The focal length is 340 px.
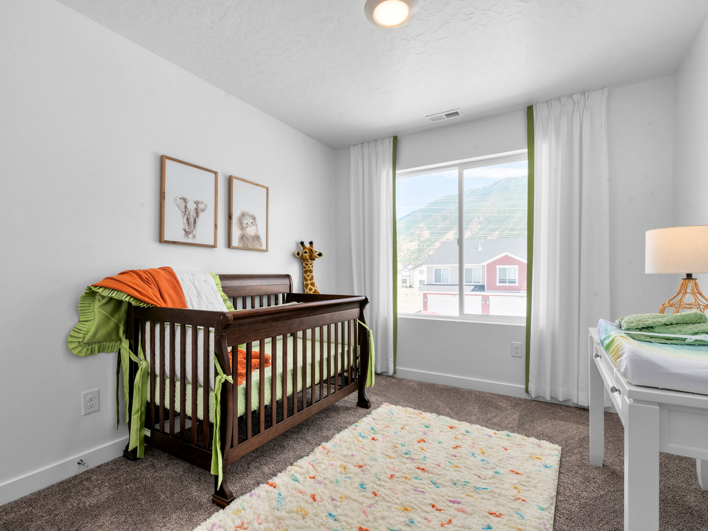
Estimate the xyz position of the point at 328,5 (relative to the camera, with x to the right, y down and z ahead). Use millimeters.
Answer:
(-124, -1275, 1681)

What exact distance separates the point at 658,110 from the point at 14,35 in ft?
12.0

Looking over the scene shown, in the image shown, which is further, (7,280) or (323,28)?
(323,28)

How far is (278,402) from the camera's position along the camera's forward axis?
242 cm

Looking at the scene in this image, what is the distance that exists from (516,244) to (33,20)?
3.27 meters

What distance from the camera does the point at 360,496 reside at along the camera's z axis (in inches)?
58.7

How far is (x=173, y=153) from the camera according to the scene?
2.16m

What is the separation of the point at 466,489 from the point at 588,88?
2741 millimetres

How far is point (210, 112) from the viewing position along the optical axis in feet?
7.87

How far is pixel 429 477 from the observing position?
1.63m

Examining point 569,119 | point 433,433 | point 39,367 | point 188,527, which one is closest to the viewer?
point 188,527

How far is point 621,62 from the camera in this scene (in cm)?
215

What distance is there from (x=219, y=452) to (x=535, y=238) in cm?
255

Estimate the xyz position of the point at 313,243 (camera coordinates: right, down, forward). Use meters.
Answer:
(-0.40, -0.22, 3.41)

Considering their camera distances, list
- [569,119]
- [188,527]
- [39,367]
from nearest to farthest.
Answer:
[188,527], [39,367], [569,119]

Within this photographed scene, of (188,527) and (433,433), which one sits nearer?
(188,527)

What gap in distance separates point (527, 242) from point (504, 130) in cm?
95

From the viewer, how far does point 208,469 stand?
4.88ft

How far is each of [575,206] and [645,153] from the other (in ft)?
1.75

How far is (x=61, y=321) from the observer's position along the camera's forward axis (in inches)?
65.7

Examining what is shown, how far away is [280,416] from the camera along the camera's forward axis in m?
2.22

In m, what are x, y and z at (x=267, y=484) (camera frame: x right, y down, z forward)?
(-0.40, 1.00, 1.57)
